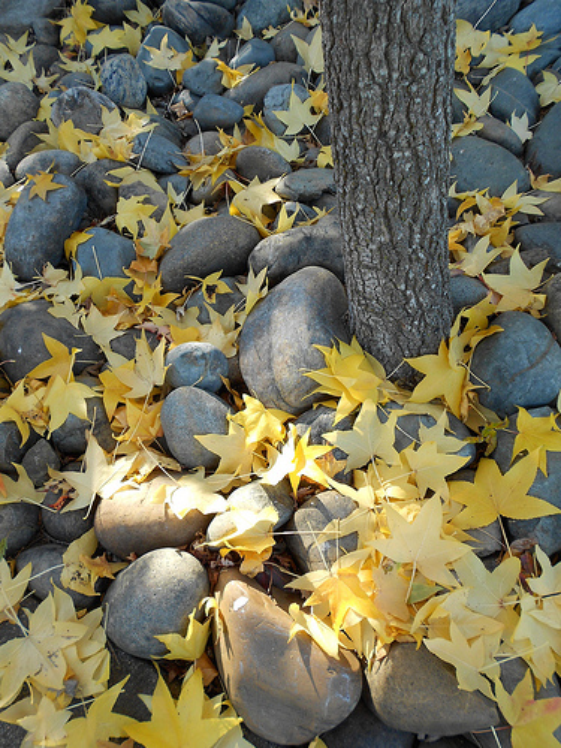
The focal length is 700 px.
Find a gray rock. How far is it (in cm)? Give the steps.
Position in the image: (292, 337)
Edges: (264, 403), (322, 268)
Size in the image = √((322 - 264)² + (403 - 268)²) = 147 px
Real size ≈ 18.0 cm
Distance = focal length × real size / size in the image = 700 × 18.0 / 147 = 85.7 cm
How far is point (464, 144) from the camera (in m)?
1.073
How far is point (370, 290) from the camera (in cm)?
80.3
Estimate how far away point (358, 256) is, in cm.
78.3
